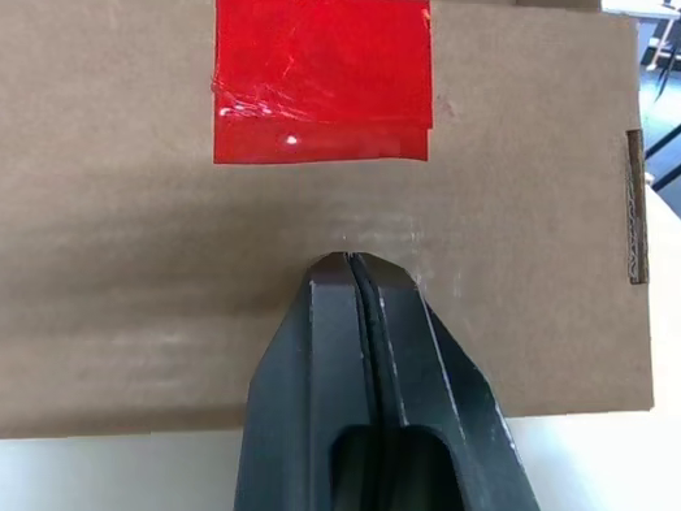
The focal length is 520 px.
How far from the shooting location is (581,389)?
0.110 metres

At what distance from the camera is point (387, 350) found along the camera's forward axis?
67 millimetres

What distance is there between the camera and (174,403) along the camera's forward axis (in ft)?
0.308

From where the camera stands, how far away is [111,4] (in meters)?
0.095

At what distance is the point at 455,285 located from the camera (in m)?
0.105

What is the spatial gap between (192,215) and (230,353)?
0.027 meters

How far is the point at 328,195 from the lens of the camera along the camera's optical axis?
0.102 metres

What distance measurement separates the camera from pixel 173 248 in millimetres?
97

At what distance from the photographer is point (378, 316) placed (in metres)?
0.072

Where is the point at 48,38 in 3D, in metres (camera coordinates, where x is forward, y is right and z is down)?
(0.093, -0.056, -0.042)

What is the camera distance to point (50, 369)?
9.2cm

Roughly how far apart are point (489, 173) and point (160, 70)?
0.226 ft

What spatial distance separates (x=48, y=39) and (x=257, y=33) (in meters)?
0.040

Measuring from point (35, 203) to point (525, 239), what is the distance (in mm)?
97

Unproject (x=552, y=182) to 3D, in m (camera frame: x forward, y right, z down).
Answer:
(0.109, 0.045, -0.015)

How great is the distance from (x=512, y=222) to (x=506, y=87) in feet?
0.093

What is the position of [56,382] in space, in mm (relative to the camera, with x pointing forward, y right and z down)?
(92, -52, 23)
